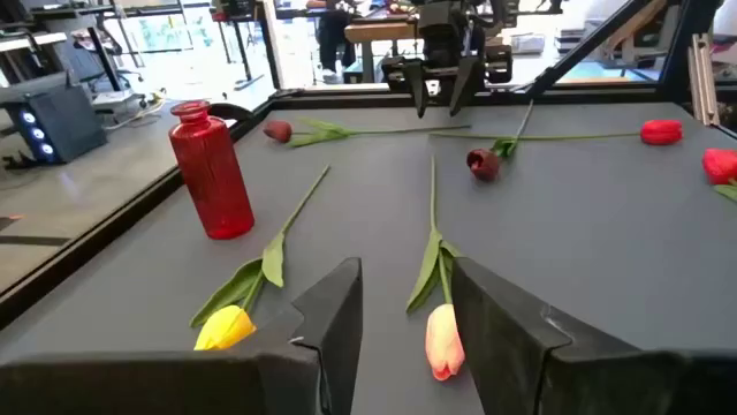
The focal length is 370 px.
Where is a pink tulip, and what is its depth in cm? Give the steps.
Location: (443, 349)
Edge pixels: (434, 310), (450, 375)
Span in pixels = sqrt((450 - 434)^2 + (375 - 310)^2) = 67 px
Real span ≈ 4.3 cm
Distance from the camera = focal length * real span / span in pixels = 370 * 4.3 / 67 = 23.7 cm
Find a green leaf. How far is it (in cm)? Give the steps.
Location: (234, 289)
Edge pixels: (201, 324), (261, 262)
Span in pixels = sqrt((261 - 201)^2 + (324 - 262)^2) = 86 px
Real span ≈ 6.8 cm
Distance from the camera = focal length * real span / span in pixels = 370 * 6.8 / 86 = 29.3 cm
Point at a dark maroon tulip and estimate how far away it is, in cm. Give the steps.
Location: (481, 160)
Edge pixels: (483, 149), (483, 181)
Span in pixels = 181 - 149 = 32 px
Real span ≈ 3.7 cm
Distance from the camera = focal length * real span / span in pixels = 370 * 3.7 / 32 = 42.8 cm
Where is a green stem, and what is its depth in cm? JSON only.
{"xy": [290, 220], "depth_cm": 40.5}
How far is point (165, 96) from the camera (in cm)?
411.2
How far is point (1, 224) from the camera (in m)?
2.093
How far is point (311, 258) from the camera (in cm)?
35.0
